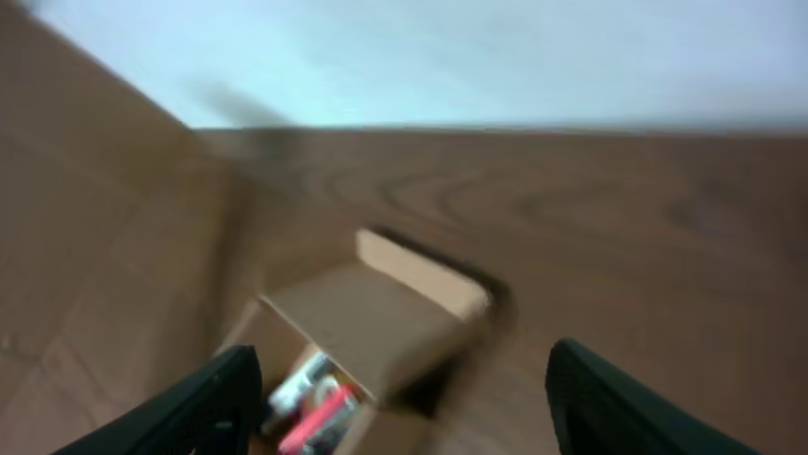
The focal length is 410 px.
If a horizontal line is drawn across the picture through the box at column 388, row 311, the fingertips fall below it.
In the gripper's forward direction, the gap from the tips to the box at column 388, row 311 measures 11 in.
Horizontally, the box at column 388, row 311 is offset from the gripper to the left.
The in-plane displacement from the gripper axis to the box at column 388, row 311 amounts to 1 in left and 7 in down.
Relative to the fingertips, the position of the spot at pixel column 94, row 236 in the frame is higher.
